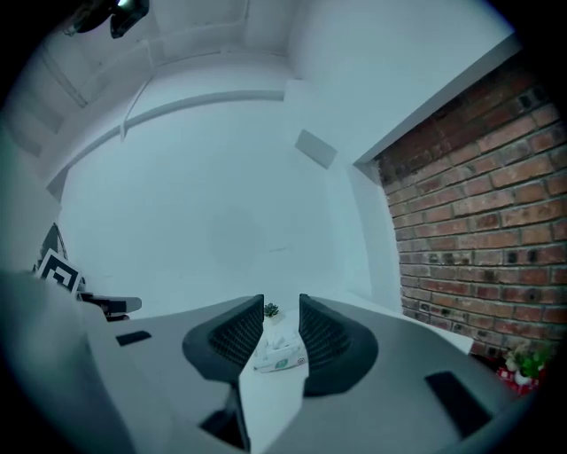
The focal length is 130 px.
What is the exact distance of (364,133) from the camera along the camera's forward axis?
0.44 metres

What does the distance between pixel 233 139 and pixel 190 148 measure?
0.24m

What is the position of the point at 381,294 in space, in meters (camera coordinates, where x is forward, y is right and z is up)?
(0.510, 0.459, -0.298)

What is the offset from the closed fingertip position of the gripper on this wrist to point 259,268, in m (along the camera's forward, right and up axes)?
(0.472, -0.101, -0.112)

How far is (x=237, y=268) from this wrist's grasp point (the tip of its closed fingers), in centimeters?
50.6

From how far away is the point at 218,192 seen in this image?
586 mm

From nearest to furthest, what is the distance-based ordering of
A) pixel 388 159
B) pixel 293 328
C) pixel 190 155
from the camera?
pixel 293 328 < pixel 388 159 < pixel 190 155

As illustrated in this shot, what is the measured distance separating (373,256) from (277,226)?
1.506ft

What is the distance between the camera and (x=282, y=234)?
2.030 feet

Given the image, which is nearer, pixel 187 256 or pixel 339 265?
pixel 187 256

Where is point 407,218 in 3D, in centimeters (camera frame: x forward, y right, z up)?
(46.6, 55.2, 5.5)

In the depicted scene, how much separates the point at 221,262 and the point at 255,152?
57.6 cm

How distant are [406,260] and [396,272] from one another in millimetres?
83

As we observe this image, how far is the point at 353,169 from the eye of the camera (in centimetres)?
57.7

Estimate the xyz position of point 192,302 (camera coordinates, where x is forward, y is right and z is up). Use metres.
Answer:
(0.495, -0.409, -0.324)

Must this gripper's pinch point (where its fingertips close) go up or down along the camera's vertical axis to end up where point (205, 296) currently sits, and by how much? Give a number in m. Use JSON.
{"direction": "down", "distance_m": 0.239}

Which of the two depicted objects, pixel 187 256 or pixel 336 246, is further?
pixel 336 246

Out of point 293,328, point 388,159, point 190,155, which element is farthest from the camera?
point 190,155

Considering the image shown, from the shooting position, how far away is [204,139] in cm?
60.3

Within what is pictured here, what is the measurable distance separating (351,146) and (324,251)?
524 mm

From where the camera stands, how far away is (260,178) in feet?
2.09

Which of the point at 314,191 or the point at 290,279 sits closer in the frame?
the point at 290,279

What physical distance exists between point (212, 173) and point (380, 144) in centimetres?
77.4

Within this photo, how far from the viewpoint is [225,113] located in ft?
2.14

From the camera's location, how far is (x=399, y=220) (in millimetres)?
513

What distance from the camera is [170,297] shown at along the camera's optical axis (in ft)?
1.55

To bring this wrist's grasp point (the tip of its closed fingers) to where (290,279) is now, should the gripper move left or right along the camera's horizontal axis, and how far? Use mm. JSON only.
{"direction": "right", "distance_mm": 38}
